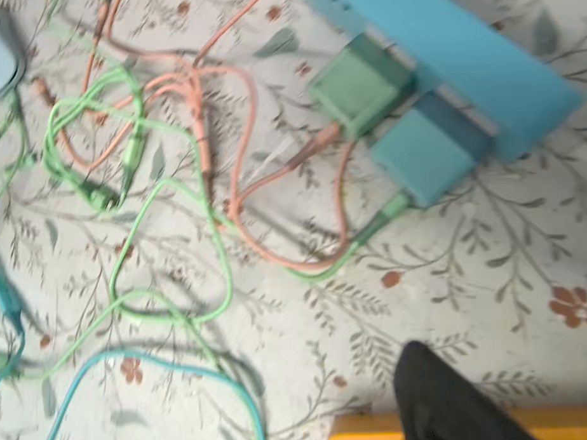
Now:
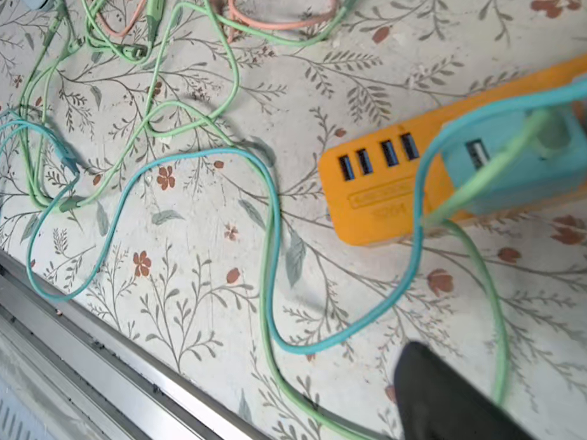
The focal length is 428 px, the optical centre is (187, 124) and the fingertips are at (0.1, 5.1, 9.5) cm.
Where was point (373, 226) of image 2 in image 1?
out of view
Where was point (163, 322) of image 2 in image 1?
out of view
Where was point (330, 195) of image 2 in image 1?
out of view
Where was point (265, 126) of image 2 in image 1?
[255, 343]
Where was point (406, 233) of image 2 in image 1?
out of view
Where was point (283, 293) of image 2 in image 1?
out of view
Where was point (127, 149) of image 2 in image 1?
[85, 314]
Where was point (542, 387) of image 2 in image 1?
out of view
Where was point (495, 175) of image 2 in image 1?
out of view
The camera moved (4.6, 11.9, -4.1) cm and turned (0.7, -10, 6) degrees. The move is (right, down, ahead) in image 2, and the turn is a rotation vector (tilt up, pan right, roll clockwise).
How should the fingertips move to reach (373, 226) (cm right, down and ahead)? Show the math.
In image 1: out of view, so can't triangulate
Estimated depth ≈ 20.7 cm
Right of the camera ≈ 9.0 cm
Down from the camera ≈ 4.6 cm
From the fingertips = (right, down, depth) − fingertips = (9.0, 4.6, 20.7) − (0.1, 5.1, 9.5) = (8.9, -0.5, 11.2) cm
Between the fingers? no
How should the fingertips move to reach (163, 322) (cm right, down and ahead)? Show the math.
In image 1: out of view, so can't triangulate
Estimated depth ≈ 30.1 cm
Right of the camera ≈ -1.7 cm
Down from the camera ≈ 13.0 cm
From the fingertips = (right, down, depth) − fingertips = (-1.7, 13.0, 30.1) − (0.1, 5.1, 9.5) = (-1.8, 7.9, 20.6) cm
Between the fingers? no
